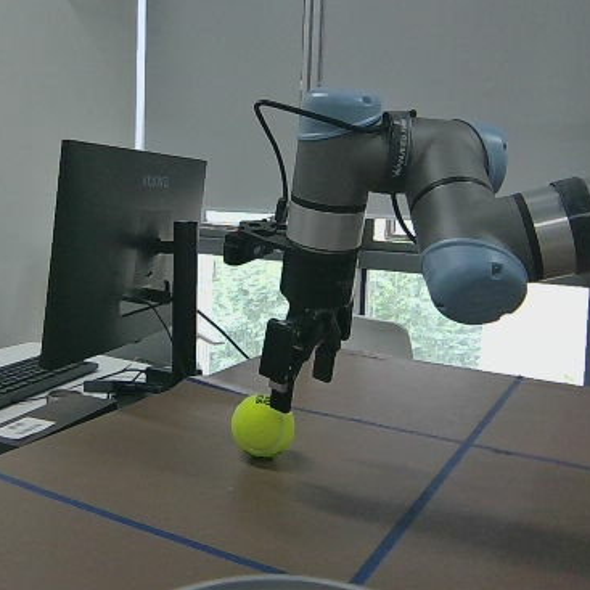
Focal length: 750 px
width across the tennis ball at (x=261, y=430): 6.5 centimetres
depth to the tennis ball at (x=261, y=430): 78.5 centimetres
